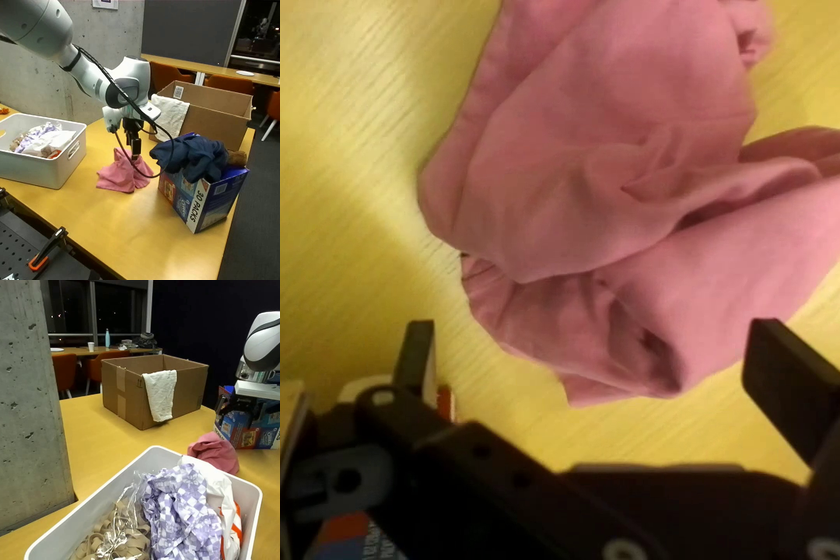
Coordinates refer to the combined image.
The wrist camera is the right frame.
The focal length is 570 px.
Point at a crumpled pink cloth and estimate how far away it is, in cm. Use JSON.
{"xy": [616, 178], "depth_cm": 21.7}
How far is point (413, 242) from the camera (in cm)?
32.0
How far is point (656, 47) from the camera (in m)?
0.260
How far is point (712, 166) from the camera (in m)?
0.234
